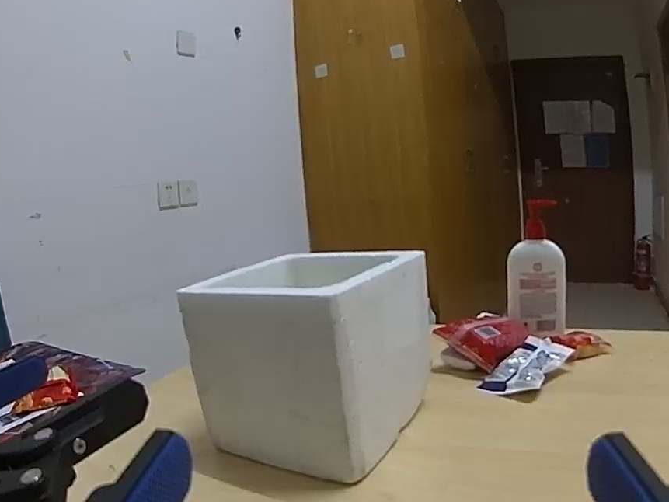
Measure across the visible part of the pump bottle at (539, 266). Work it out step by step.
Actual span ~ 8.1 cm
Edges: (506, 266), (566, 266)
Apparent span = 566 - 506 = 60 px
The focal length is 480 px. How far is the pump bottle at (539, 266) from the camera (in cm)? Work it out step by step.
Distance from the camera = focal length * actual span / apparent span = 480 * 8.1 / 60 = 64.8 cm
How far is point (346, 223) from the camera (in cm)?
205.8
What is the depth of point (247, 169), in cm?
172.3
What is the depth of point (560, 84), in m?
3.755
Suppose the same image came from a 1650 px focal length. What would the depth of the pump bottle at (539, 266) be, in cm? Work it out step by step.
Distance from the camera = focal length * actual span / apparent span = 1650 * 8.1 / 60 = 222.8 cm
